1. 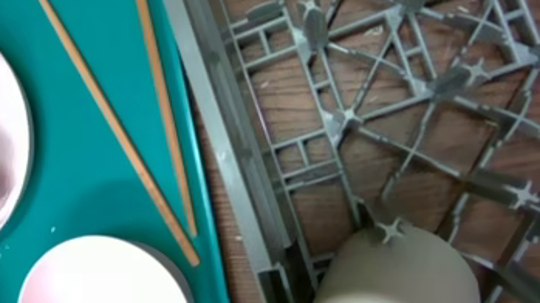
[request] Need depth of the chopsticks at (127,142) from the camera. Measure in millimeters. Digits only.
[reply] 332
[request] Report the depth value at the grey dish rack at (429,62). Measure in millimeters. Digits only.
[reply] 301
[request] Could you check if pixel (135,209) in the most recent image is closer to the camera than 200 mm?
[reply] nope
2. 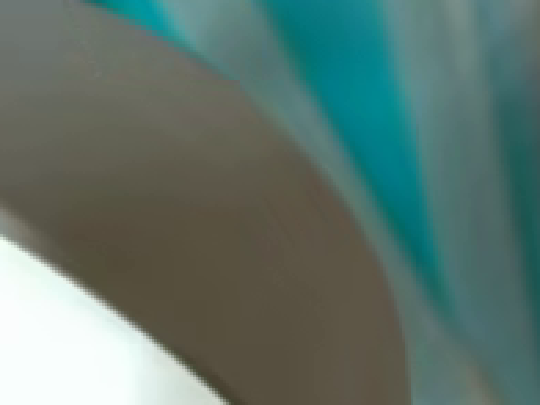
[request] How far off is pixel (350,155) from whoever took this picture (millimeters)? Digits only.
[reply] 249
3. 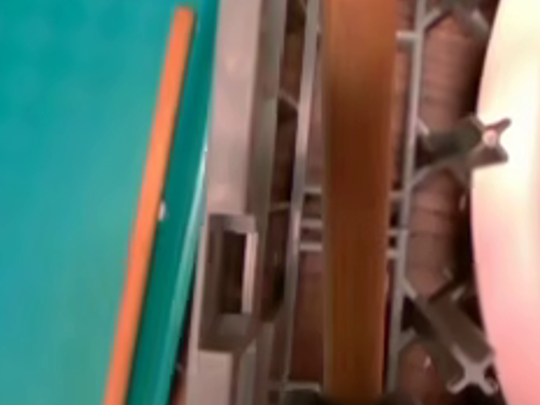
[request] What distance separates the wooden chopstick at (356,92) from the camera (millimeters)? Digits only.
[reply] 74
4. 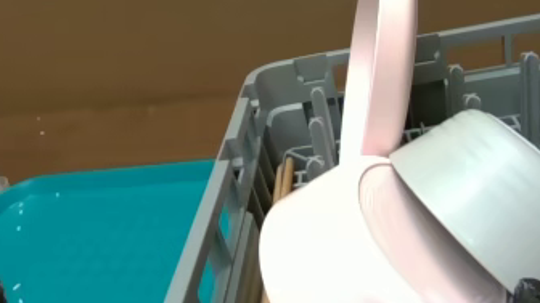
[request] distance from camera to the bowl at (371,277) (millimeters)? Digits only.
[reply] 203
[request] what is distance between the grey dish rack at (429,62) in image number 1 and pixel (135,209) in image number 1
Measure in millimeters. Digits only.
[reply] 204
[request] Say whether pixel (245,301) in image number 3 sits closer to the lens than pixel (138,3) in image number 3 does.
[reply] yep
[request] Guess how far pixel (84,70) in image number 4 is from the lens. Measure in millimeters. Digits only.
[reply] 756
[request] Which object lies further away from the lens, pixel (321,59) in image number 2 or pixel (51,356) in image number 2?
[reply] pixel (321,59) in image number 2
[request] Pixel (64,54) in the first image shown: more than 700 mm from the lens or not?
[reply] nope
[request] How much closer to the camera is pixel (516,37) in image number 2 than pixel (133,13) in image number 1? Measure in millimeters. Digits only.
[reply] 105
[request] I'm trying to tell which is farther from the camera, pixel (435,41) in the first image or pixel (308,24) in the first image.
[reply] pixel (435,41) in the first image
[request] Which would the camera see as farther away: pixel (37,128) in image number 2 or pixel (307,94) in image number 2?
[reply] pixel (307,94) in image number 2
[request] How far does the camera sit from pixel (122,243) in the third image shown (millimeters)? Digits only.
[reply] 266
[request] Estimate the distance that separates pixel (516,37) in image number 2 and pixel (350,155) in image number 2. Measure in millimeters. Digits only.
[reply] 55
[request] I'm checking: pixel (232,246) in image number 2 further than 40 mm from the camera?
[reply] yep
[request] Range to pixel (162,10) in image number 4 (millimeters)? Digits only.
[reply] 661
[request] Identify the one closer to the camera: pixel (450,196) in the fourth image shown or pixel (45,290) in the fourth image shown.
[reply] pixel (450,196) in the fourth image shown
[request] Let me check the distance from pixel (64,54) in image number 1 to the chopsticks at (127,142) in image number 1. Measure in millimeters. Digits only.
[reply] 82
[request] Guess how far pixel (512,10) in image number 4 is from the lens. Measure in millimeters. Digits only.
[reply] 531
